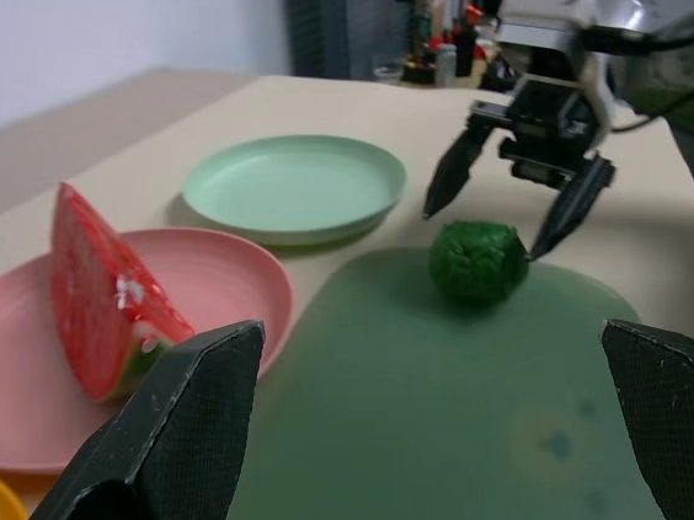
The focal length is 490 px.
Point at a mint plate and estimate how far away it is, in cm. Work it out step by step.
Pixel: (297, 185)
Edges: (182, 191), (402, 191)
Size in the image = 402 − 182 = 220 px
Real size ≈ 18.6 cm
Distance = focal length × real size / size in the image = 490 × 18.6 / 220 = 41.4 cm
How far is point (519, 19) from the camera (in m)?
0.26
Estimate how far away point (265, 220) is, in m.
0.40
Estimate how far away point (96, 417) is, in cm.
23.9
